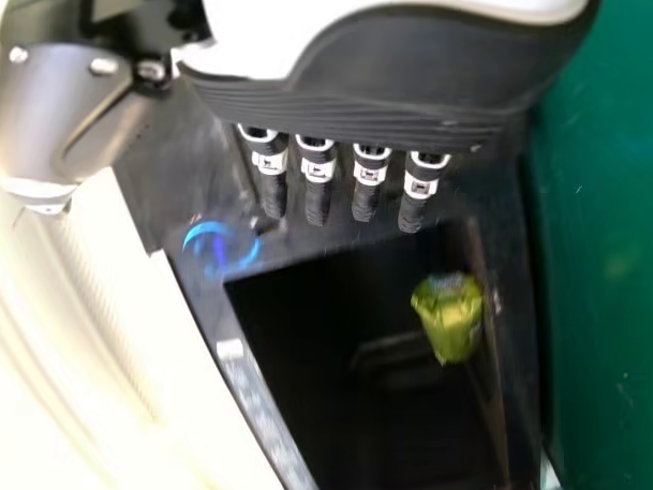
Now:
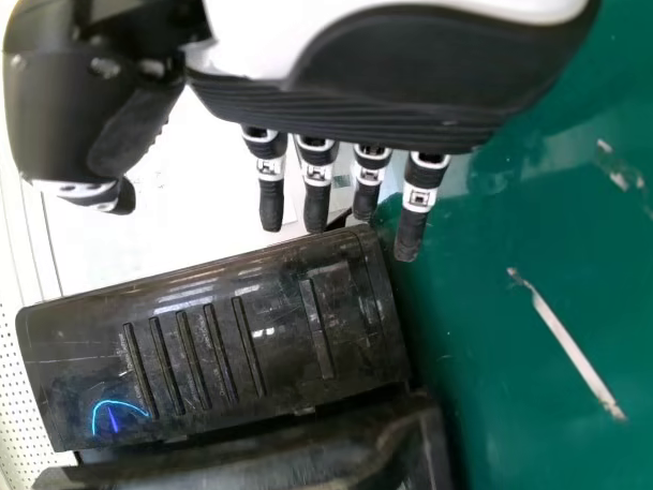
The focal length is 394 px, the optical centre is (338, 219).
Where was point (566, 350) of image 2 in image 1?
out of view
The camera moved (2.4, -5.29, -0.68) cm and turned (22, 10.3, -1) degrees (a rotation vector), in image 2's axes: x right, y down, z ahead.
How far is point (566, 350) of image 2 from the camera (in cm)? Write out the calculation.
In image 1: out of view, so can't triangulate
Depth: about 11.5 cm
